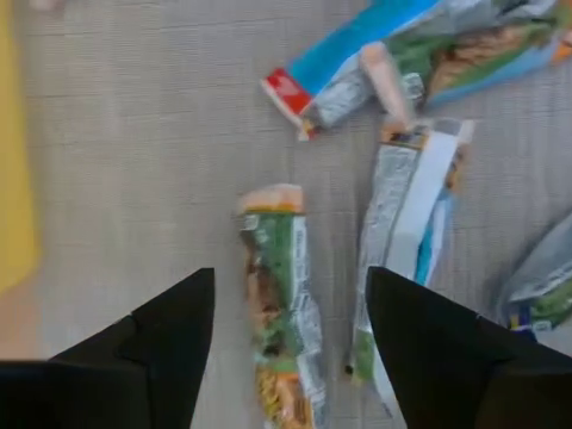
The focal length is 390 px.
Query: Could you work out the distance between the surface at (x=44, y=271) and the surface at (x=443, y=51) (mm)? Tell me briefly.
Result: Best guess: 221 millimeters.
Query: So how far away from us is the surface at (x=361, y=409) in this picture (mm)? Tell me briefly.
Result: 206 millimeters, roughly.
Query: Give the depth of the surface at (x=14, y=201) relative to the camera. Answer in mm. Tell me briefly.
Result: Its depth is about 189 millimeters.
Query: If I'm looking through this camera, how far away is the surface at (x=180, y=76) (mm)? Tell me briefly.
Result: The depth is 191 millimeters.
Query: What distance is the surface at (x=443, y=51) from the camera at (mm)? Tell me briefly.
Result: It's roughly 172 millimeters from the lens.
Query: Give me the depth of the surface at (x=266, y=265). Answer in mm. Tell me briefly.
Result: About 179 millimeters from the camera.
